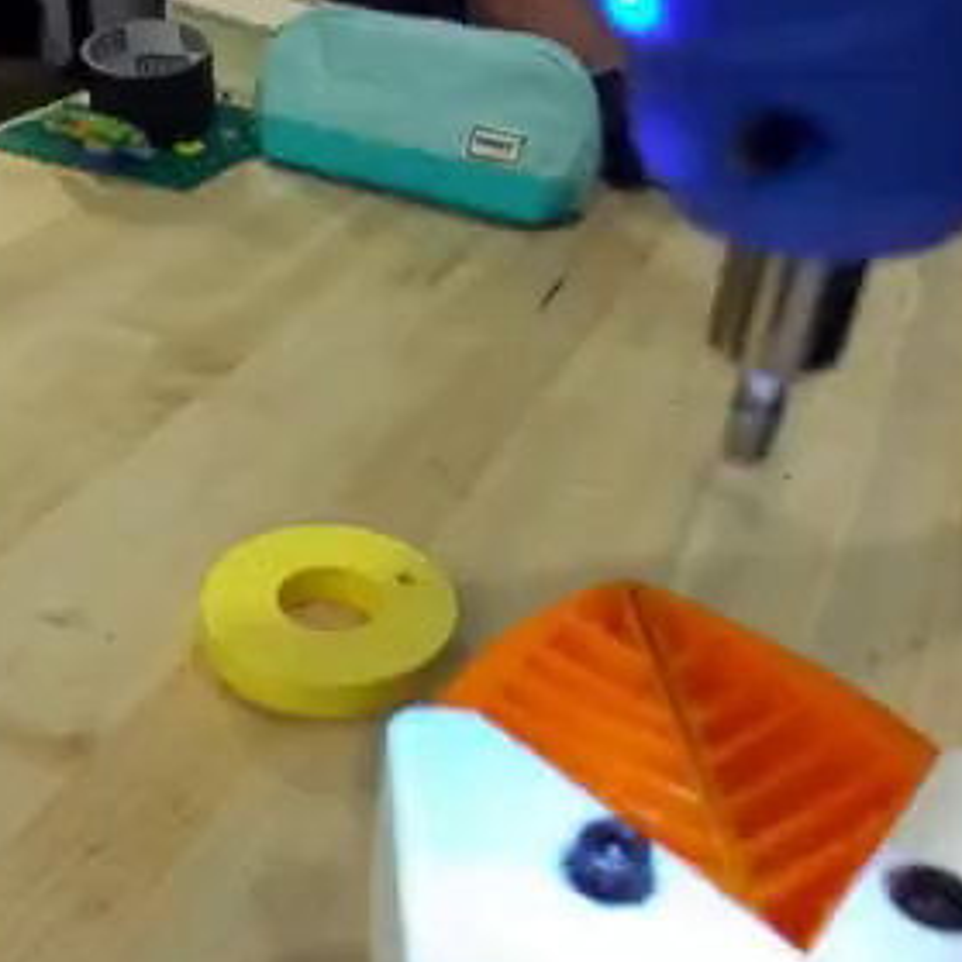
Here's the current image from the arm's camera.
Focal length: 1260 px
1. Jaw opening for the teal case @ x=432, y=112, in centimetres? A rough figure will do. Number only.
10
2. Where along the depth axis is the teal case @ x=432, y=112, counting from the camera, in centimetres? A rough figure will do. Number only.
76
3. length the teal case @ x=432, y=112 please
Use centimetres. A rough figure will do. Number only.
22
